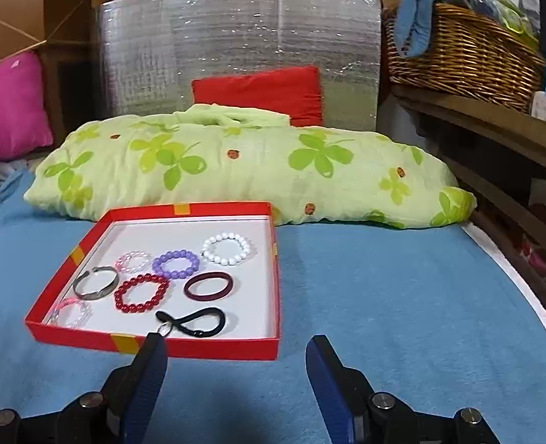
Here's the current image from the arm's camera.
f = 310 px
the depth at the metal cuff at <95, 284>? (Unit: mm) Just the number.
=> 340
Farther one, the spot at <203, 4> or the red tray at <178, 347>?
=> spot at <203, 4>
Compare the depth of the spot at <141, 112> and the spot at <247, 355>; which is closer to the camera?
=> spot at <247, 355>
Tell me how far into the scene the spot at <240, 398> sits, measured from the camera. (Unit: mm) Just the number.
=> 224
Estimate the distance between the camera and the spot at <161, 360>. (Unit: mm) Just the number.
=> 103
